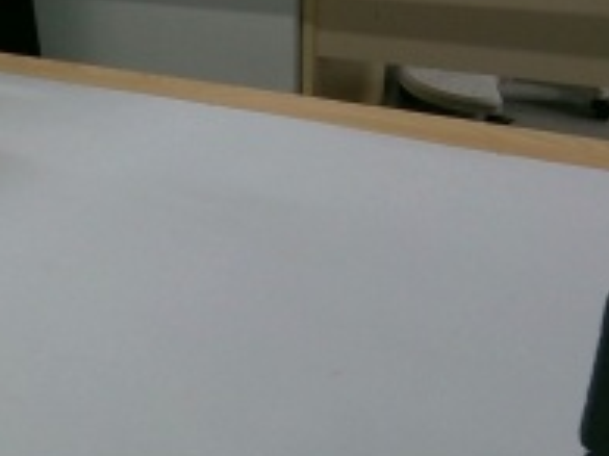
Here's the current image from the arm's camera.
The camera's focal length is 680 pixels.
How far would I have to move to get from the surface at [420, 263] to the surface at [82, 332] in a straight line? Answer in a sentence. I'd say 6.1 inches.
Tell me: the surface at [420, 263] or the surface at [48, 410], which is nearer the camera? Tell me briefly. The surface at [48, 410], I think.
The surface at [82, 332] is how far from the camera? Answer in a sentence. The depth is 10.8 inches.
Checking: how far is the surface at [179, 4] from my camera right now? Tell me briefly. Maybe 62.8 inches.
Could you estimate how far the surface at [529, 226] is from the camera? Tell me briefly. About 13.9 inches.
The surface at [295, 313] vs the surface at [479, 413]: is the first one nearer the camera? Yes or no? no
